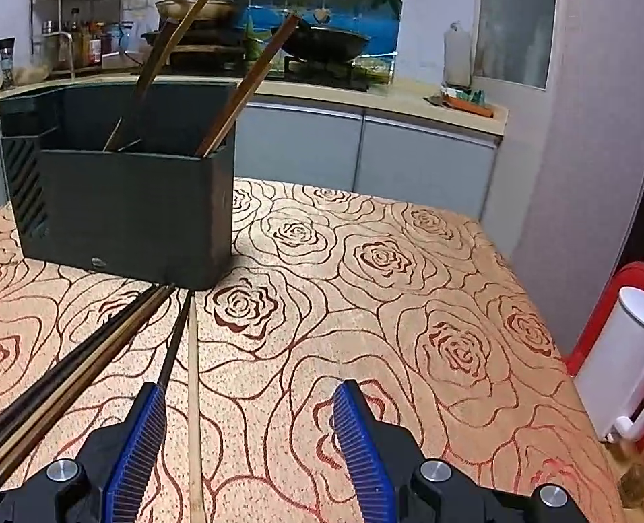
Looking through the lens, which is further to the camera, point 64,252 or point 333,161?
point 333,161

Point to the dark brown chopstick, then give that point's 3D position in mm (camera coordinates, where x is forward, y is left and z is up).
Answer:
(170, 357), at (255, 98, -63)

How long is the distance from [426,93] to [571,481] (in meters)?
1.474

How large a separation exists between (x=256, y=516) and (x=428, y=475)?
13.5 centimetres

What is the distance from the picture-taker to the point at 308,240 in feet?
1.446

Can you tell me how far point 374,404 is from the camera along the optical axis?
0.831 feet

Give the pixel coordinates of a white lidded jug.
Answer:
[638,367]

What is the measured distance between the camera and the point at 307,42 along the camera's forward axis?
44.73 inches

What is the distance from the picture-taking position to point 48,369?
0.736ft

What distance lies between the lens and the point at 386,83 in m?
1.521

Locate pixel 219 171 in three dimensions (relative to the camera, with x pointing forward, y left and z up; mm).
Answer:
(308, 77, 70)

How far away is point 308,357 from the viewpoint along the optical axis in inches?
11.11

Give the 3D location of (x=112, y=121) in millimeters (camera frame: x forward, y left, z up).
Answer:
(307, 172, 123)

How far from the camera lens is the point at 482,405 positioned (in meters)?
0.263

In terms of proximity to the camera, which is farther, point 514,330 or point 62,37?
point 62,37

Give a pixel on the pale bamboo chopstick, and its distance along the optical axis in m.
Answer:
(195, 421), 0.214 m

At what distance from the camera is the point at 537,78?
0.827 metres

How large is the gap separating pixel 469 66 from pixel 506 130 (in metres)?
0.507

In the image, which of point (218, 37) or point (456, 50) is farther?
point (456, 50)

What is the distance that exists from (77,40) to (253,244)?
1.334m
